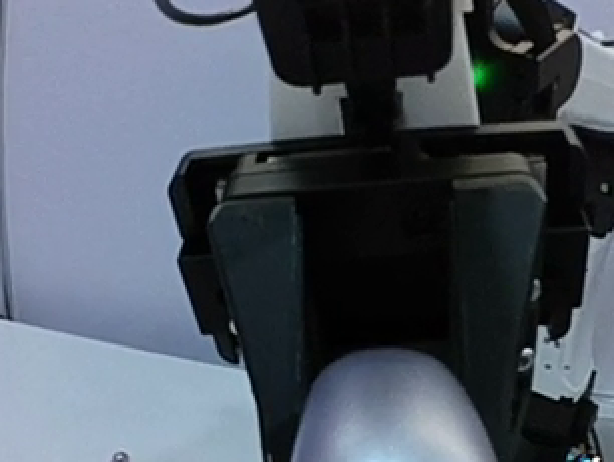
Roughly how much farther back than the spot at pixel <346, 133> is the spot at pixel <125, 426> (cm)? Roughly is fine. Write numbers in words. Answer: fifty-six centimetres
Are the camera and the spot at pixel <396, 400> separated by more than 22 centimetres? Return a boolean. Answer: false
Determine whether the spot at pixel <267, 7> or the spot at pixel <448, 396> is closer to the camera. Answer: the spot at pixel <448, 396>
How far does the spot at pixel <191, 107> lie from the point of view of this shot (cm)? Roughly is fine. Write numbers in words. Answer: eighty-six centimetres
